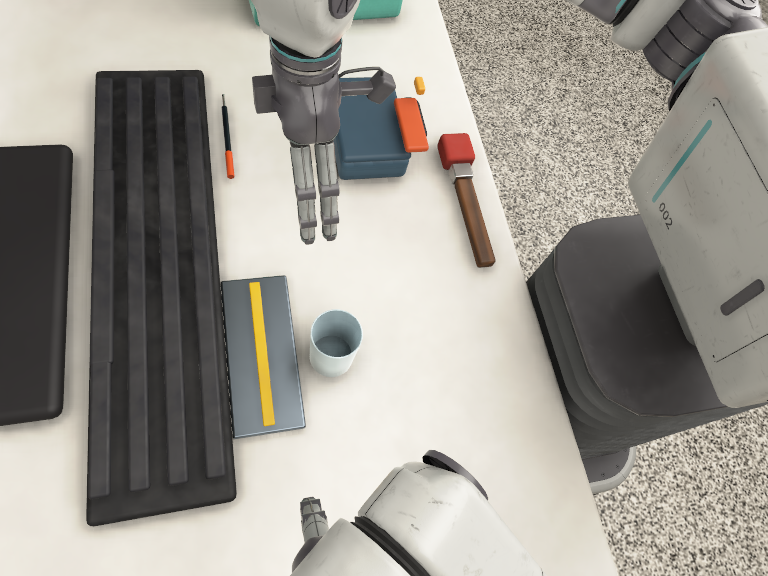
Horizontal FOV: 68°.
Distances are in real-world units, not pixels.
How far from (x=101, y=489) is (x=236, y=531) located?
17.3 cm

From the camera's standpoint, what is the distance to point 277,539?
2.403ft

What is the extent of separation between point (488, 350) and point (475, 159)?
374mm

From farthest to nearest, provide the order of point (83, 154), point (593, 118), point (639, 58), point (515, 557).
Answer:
point (639, 58) → point (593, 118) → point (83, 154) → point (515, 557)

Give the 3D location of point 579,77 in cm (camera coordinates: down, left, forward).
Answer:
(-85.3, -79.3, 230.0)

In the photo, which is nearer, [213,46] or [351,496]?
[351,496]

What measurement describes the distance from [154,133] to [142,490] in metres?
0.565

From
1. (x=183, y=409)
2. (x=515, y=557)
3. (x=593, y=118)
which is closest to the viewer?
(x=515, y=557)

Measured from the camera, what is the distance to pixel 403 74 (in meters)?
1.117

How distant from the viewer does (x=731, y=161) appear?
591mm

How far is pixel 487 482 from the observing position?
807 mm

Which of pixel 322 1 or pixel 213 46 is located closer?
pixel 322 1

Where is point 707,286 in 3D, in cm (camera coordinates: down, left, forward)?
(-0.2, -38.5, 67.4)

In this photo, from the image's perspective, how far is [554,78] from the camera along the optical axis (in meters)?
2.273

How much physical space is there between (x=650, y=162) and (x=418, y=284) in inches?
14.92

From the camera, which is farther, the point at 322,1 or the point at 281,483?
the point at 281,483

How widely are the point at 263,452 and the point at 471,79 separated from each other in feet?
5.990

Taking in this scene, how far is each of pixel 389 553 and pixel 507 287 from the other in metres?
0.701

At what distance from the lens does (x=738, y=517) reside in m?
1.626

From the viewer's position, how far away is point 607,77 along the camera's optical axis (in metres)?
2.327

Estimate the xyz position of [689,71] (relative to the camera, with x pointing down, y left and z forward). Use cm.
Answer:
(-24.4, -34.5, 64.0)

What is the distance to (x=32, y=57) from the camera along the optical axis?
989mm

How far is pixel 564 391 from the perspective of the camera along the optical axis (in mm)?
896
